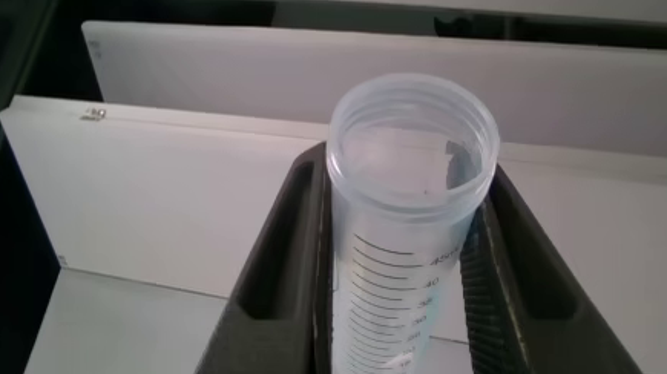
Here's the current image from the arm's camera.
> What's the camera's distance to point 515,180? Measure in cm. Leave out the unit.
76.2
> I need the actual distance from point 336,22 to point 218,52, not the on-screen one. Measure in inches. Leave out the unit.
19.1
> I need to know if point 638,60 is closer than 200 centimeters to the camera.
Yep
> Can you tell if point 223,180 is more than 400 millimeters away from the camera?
Yep
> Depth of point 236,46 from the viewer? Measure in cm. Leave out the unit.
107.0
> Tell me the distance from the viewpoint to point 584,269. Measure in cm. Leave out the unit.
80.1
